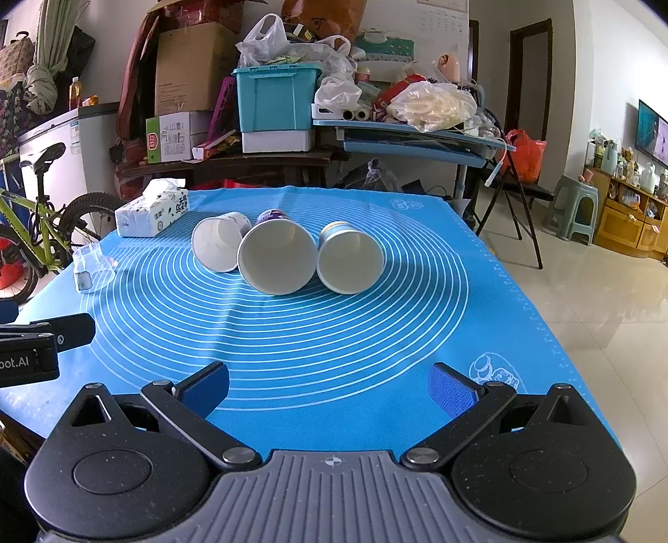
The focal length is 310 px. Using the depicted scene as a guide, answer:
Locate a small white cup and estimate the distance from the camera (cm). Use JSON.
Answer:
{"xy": [217, 244], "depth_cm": 34.3}

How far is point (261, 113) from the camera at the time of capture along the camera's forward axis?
1001 mm

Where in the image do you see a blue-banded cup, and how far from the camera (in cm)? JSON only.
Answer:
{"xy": [350, 259], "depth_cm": 31.1}

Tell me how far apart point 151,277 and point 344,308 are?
0.241m

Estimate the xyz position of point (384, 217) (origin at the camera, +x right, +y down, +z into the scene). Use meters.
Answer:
(0.092, -0.136, 0.540)

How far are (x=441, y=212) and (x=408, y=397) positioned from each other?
471 millimetres

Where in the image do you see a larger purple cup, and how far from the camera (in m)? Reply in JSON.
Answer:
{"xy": [277, 257], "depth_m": 0.302}

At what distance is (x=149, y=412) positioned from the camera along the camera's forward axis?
75 mm

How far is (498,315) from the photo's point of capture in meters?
0.303

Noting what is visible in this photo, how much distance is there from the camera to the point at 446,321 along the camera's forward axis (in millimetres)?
293

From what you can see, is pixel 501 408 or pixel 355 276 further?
pixel 355 276

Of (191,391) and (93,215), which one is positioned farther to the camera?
(93,215)

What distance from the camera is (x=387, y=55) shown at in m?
1.164

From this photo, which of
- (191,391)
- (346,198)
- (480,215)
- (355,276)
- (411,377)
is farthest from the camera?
(480,215)

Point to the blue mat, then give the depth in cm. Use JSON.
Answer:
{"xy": [334, 334], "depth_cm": 27.3}

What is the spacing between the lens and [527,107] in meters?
2.384

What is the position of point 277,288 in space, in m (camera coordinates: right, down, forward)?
(-0.057, -0.005, 0.316)

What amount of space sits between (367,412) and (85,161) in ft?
5.019

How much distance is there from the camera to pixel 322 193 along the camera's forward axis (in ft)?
2.150

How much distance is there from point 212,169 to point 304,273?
3.655 ft

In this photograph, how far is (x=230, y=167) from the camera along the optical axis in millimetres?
1162
